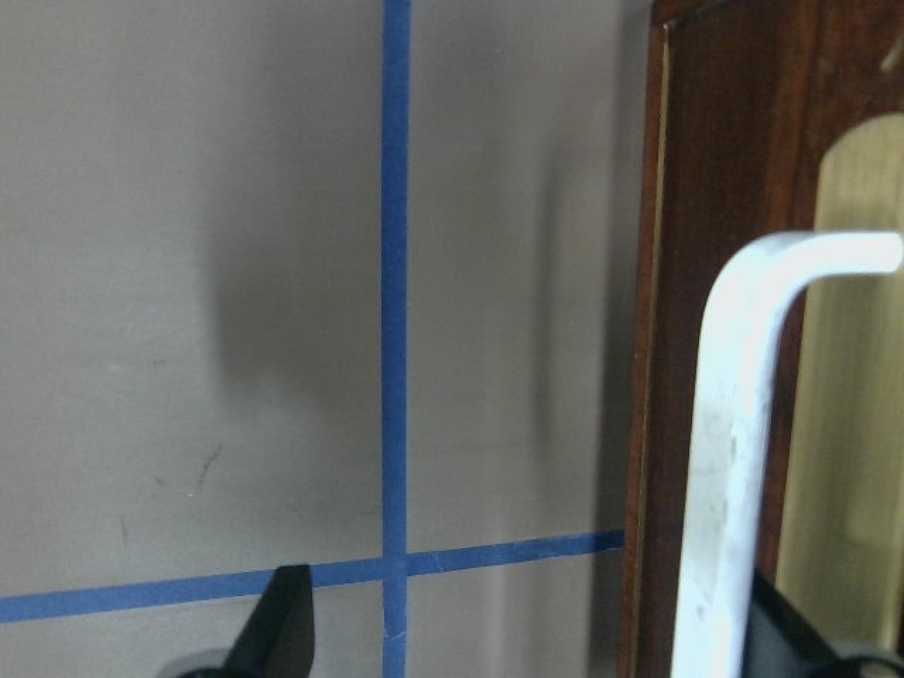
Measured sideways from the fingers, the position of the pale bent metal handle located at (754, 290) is 0.048 metres to the right.
